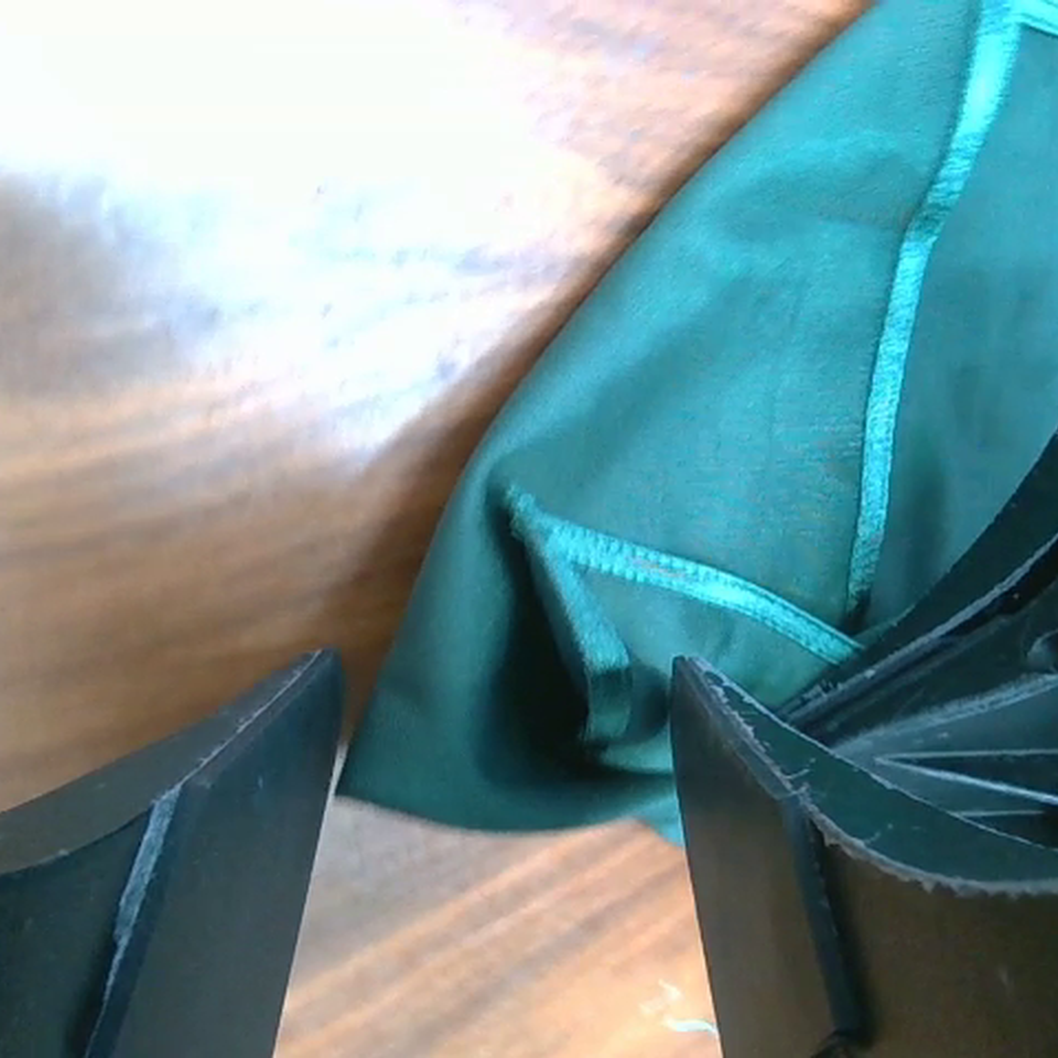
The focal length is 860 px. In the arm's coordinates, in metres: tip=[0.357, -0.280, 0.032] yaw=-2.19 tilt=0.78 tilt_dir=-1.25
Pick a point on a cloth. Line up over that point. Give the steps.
Cloth: pixel (816, 375)
Spot straight below the gripper: (463, 649)
Gap right in the picture ≈ 0.092 m
Gap up in the picture ≈ 0.048 m
Picture right, in the arm's axes = (cos(yaw), sin(yaw)) = (cos(-2.19), sin(-2.19)) = (-0.580, -0.814)
Picture up, in the arm's axes = (-sin(yaw), cos(yaw)) = (0.814, -0.580)
Move = gap right × picture right + gap up × picture up = 0.092 × (-0.580, -0.814) + 0.048 × (0.814, -0.580) = (-0.014, -0.103) m
Target = tip + move = (0.357, -0.280) + (-0.014, -0.103) = (0.343, -0.383) m
Distance to move = √((-0.014)² + (-0.103)²) = 0.104 m
Already lined up (within 0.02 m)? 0.104 ≥ 0.02, so no
